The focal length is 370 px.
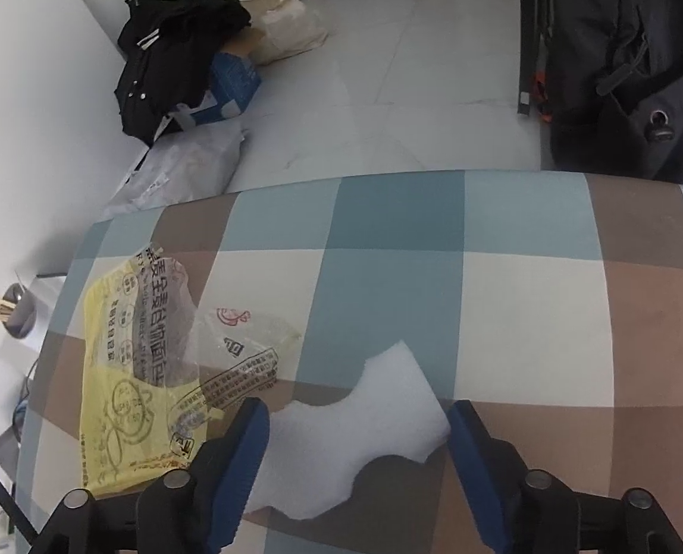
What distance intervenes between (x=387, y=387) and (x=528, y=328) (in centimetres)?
6.1

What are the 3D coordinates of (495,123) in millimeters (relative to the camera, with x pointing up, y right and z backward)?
(383, 367, -787)

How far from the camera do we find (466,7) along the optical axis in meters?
1.23

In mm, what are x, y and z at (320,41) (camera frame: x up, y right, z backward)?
(957, -94, -1266)

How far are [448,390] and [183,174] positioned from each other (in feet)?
2.79

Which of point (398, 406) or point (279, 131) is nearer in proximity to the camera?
point (398, 406)

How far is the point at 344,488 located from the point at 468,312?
0.265 ft

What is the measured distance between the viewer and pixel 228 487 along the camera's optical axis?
7.3cm

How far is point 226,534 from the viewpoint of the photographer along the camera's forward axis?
6.4 cm

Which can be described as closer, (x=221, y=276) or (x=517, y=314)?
(x=517, y=314)

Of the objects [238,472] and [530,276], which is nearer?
[238,472]

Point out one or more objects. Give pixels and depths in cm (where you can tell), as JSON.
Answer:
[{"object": "checked tablecloth", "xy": [528, 285], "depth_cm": 13.4}, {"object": "clear torn film", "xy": [244, 345]}, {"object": "white foam scrap", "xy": [350, 433], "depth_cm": 11.2}, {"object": "yellow printed wrapper", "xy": [125, 373], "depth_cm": 16.0}]

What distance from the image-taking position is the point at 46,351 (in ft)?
0.68

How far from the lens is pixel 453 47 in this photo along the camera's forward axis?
103.6 cm

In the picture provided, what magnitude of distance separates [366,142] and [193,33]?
605mm

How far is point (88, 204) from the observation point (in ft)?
2.89

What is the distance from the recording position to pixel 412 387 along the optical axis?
0.367ft

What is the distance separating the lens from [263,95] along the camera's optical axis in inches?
45.21
